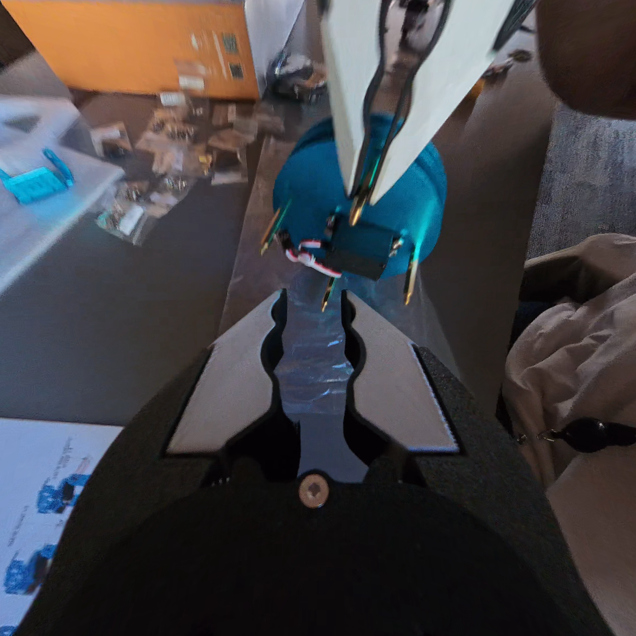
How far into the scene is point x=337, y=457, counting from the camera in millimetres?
~189 millimeters.
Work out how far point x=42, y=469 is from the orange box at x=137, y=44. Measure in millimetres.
~453 millimeters.
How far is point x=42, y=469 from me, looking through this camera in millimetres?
~187 millimeters.
